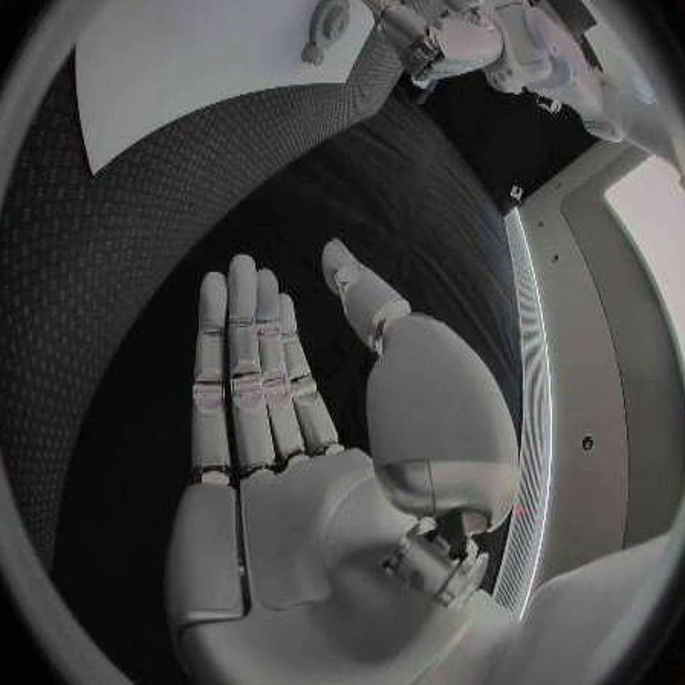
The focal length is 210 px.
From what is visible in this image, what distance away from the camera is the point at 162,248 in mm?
144

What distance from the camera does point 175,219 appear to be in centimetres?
14.1

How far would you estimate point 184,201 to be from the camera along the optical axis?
13.9 centimetres

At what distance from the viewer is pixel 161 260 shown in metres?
0.150
